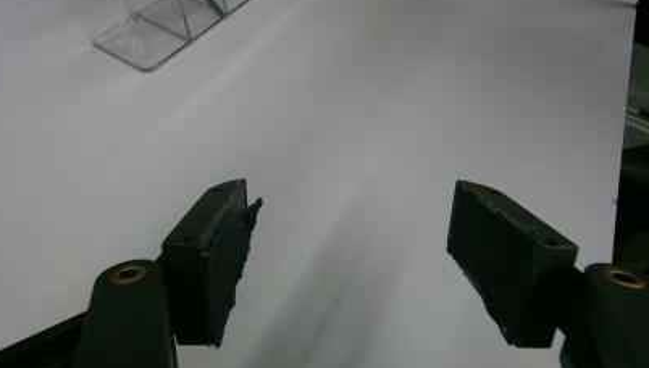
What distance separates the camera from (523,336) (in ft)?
0.237

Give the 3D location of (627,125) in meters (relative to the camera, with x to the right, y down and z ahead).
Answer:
(0.952, -0.186, 1.106)

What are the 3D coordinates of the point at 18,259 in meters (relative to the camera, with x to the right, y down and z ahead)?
(-0.147, 0.036, 0.166)

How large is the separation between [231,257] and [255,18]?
25.3 cm

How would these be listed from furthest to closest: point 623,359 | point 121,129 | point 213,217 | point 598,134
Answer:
1. point 598,134
2. point 121,129
3. point 213,217
4. point 623,359

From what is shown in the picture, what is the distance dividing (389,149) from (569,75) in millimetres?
177

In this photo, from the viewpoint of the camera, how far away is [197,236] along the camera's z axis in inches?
2.77

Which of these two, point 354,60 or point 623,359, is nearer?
point 623,359

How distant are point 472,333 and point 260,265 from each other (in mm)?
107

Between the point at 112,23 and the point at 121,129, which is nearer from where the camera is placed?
the point at 121,129

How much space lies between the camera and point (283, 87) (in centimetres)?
24.3

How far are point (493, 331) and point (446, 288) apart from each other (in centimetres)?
2.8

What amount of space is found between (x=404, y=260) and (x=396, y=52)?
0.170m

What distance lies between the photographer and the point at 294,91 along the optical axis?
9.54 inches

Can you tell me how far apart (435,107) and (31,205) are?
9.82 inches

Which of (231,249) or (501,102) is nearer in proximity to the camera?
(231,249)

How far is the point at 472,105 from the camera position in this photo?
0.251 meters

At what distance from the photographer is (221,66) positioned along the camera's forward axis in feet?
0.815

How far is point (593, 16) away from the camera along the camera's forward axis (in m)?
0.330

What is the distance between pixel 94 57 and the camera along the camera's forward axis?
0.794 feet

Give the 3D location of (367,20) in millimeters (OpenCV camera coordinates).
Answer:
(36, -138, 294)

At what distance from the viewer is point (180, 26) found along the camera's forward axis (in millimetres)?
262

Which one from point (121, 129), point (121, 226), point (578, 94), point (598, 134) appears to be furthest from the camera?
point (578, 94)
